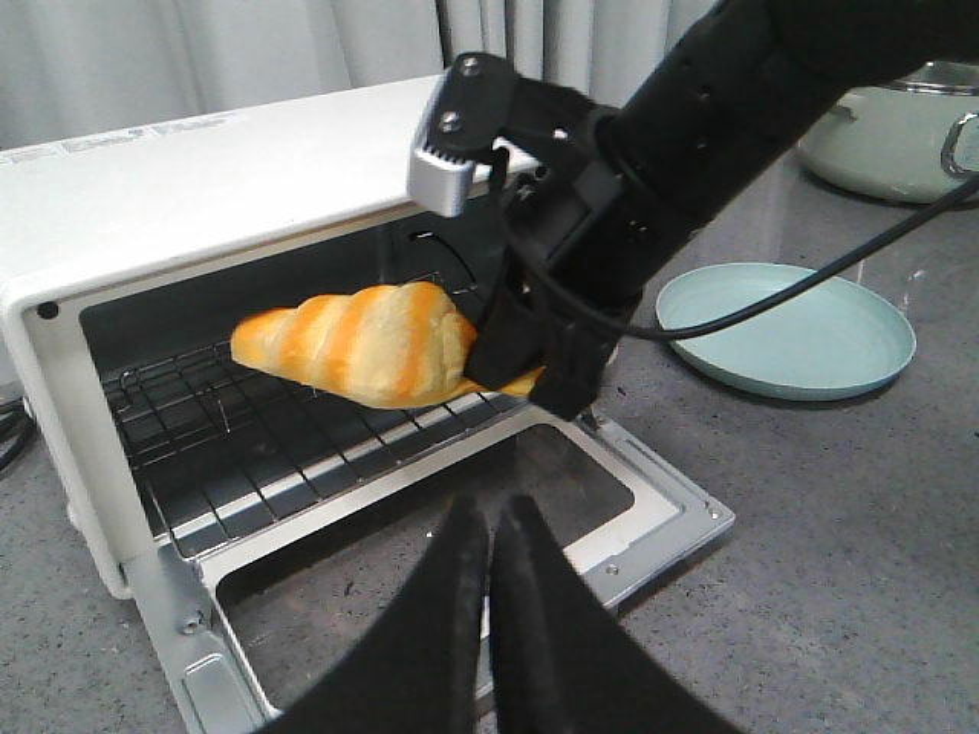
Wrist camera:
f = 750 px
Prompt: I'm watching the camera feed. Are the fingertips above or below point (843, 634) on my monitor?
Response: In the camera image, the fingertips are above point (843, 634).

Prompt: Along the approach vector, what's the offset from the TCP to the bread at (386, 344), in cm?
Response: 22.0 cm along the approach axis.

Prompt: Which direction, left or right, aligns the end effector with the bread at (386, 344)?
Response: My answer: left.

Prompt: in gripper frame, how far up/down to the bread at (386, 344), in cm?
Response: The gripper should go 5.0 cm down.

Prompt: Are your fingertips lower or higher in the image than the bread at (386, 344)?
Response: In the image, the fingertips appear lower than the bread at (386, 344).

